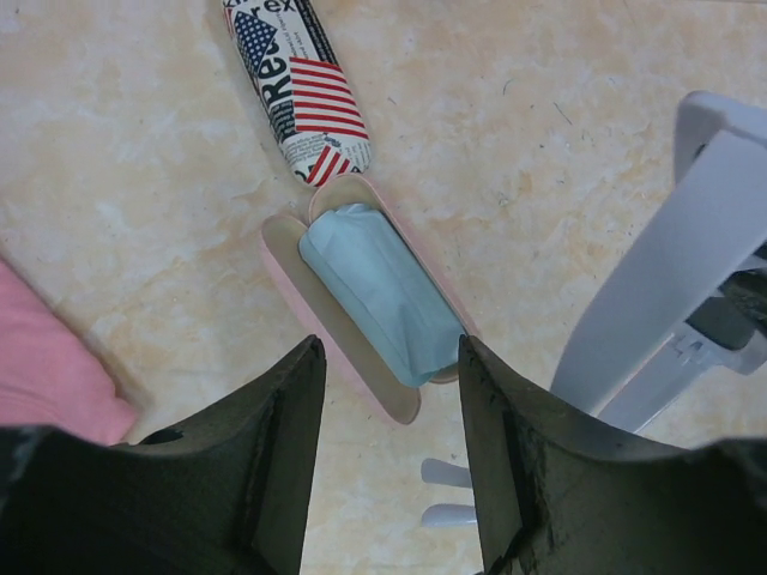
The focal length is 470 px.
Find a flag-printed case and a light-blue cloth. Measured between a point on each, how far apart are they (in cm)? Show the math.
Flag-printed case: pixel (278, 35), depth ≈ 30.7 cm
Light-blue cloth: pixel (352, 248), depth ≈ 32.9 cm
Offset in the image plane ≈ 14.7 cm
Depth offset = 32.9 - 30.7 = 2.2 cm
Distance = √(offset in the image plane² + depth offset²) = √(14.7² + 2.2²) = 14.9 cm
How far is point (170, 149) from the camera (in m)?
0.319
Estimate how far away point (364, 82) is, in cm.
36.0
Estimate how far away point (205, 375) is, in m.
0.308
